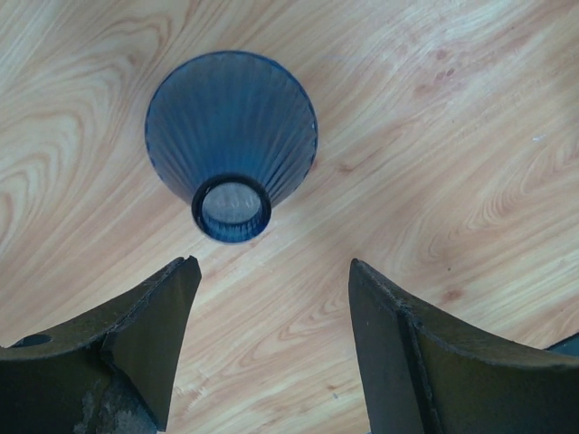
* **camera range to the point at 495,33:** 20.6 cm.
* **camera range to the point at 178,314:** 12.5 cm.
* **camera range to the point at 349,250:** 26.9 cm.
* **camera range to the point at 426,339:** 7.8 cm.
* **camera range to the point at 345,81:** 21.0 cm.
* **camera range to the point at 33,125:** 20.3 cm.
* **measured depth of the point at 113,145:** 21.4 cm.
